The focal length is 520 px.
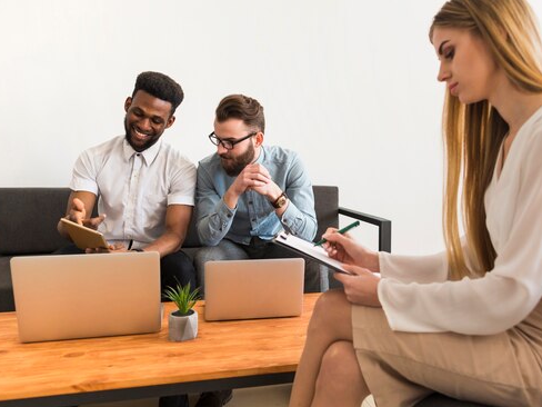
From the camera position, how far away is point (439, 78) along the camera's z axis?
1.15 m

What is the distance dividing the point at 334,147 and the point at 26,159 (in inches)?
64.0

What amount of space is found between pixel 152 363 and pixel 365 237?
207cm

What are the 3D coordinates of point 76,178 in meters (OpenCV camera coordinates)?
(-0.83, -0.11, 2.28)

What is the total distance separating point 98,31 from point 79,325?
70.5 inches

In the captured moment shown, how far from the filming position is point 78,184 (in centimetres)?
227

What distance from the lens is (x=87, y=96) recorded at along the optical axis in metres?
2.70

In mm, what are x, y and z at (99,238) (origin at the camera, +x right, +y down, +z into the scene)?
(-518, 106, 1619)

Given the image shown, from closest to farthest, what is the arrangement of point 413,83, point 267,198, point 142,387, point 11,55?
point 142,387, point 267,198, point 11,55, point 413,83

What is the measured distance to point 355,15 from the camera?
116 inches

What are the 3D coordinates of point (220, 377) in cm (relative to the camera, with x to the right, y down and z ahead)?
(-11, 39, 117)

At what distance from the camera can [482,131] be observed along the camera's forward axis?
1213 mm

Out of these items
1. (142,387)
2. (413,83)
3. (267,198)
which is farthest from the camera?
(413,83)

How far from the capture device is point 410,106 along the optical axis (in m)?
3.08

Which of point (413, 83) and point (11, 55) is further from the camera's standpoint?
point (413, 83)

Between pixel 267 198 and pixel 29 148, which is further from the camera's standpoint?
pixel 29 148

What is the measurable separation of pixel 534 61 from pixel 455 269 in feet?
1.65

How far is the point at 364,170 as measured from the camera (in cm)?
306

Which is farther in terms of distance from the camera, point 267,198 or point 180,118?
point 180,118

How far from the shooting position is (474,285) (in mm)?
952

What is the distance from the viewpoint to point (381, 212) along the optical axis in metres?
3.11

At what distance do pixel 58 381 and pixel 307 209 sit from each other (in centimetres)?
135

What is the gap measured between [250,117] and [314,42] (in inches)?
39.3
